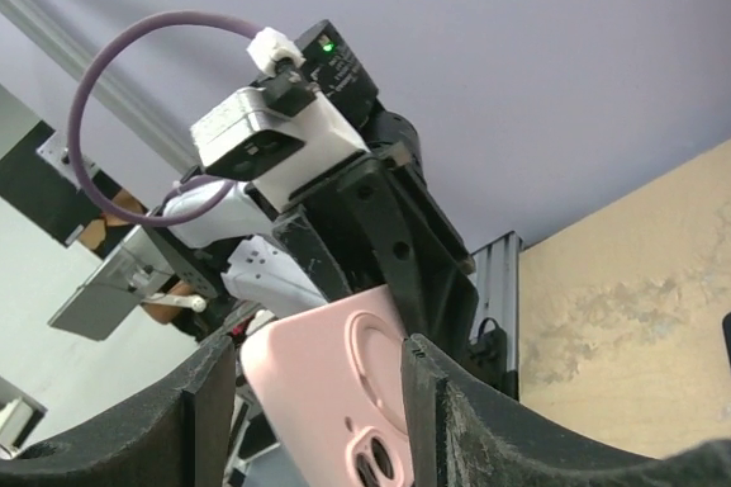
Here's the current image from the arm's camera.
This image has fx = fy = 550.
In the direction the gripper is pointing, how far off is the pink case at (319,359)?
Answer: The pink case at (319,359): 17 mm.
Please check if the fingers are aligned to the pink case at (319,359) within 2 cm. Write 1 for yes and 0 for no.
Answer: 0
